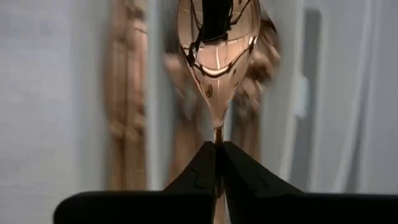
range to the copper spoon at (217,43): 105 mm
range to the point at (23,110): 192 mm
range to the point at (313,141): 207 mm
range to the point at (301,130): 210 mm
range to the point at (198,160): 78 mm
